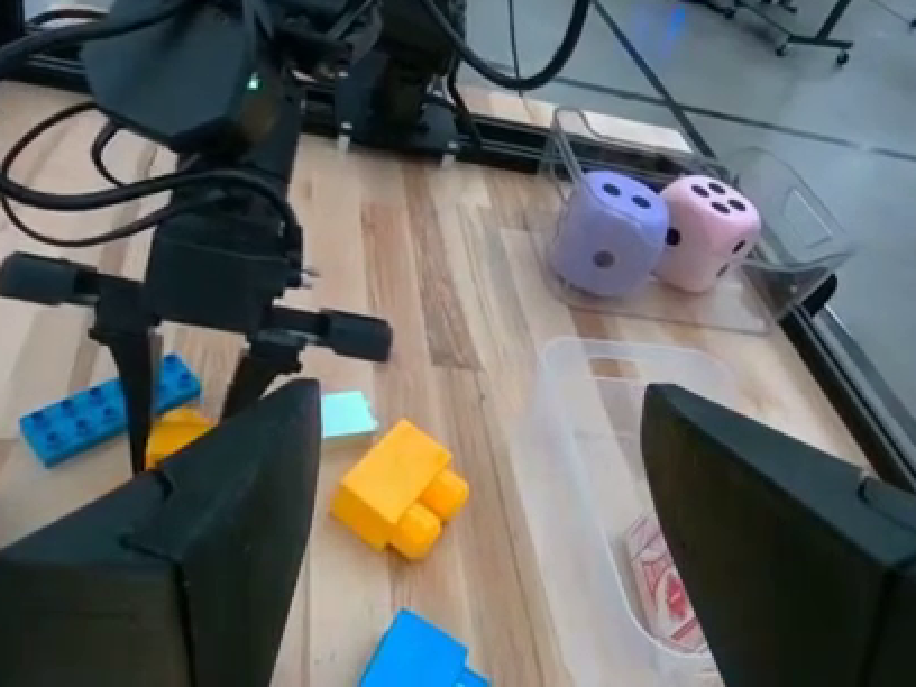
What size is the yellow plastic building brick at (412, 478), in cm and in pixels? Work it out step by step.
Actual size ≈ 6.9 cm
Edge pixels: (366, 540), (440, 443)
Size in the image = √((440 − 366)² + (540 − 443)²) = 122 px
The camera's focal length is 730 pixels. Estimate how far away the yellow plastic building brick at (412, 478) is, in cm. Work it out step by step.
Depth = focal length × actual size / size in the image = 730 × 6.9 / 122 = 41.3 cm
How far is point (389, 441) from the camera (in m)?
0.42
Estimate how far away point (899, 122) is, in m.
4.19
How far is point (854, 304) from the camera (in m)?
2.57
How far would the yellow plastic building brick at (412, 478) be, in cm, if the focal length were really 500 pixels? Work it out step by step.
Depth = focal length × actual size / size in the image = 500 × 6.9 / 122 = 28.3 cm
